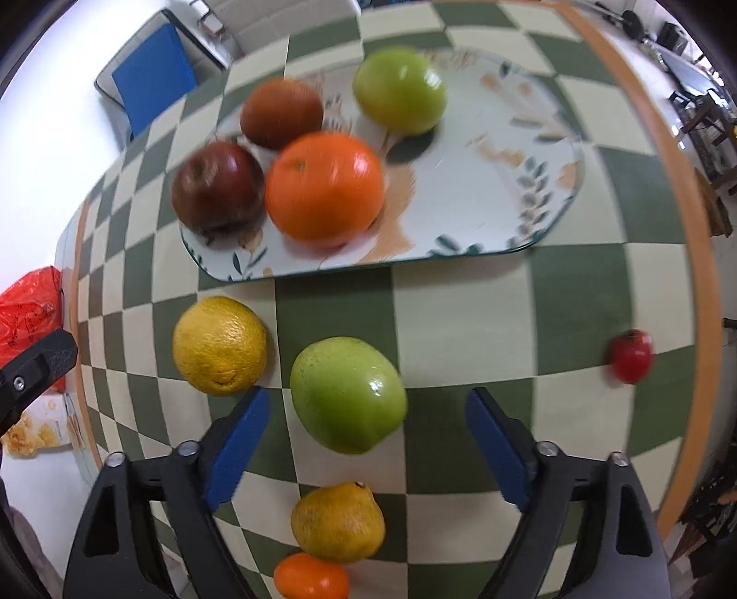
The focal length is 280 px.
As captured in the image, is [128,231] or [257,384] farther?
[128,231]

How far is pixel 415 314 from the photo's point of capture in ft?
0.52

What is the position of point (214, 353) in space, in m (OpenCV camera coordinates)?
(-0.079, 0.021, 0.132)

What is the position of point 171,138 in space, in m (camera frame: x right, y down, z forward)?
(-0.235, -0.210, 0.233)

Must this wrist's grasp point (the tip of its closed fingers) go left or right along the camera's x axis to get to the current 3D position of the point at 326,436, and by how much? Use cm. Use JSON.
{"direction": "left", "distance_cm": 1.9}

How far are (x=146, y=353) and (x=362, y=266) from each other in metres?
0.25

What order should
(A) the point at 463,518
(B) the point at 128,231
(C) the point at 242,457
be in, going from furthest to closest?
(B) the point at 128,231, (A) the point at 463,518, (C) the point at 242,457

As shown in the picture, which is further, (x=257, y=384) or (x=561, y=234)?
(x=257, y=384)

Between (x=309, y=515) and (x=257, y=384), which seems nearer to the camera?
(x=309, y=515)

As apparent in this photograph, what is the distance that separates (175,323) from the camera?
0.691 ft

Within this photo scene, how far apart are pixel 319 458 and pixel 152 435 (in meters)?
0.21

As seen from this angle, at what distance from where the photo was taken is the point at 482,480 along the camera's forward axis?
143 mm

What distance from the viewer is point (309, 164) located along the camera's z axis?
0.379ft

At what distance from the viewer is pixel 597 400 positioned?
4.93 inches

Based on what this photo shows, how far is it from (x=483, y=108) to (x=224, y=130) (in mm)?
196

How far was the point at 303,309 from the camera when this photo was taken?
176 mm

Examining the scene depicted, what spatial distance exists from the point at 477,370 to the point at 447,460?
58 mm

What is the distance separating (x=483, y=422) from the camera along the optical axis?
9.0 cm

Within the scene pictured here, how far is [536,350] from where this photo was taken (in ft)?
0.45

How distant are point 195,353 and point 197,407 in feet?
0.35

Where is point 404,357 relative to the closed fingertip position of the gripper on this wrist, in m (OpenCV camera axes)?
(0.020, -0.011, 0.029)

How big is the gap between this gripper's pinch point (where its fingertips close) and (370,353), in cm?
1.8

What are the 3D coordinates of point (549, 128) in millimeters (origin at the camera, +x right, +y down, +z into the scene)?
(109, -109, 116)

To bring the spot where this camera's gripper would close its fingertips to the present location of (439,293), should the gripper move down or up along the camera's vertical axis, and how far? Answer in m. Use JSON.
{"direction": "up", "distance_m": 0.047}

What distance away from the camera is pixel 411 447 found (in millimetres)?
156

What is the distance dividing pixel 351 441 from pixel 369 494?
0.189 feet

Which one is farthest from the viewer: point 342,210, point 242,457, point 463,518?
point 463,518
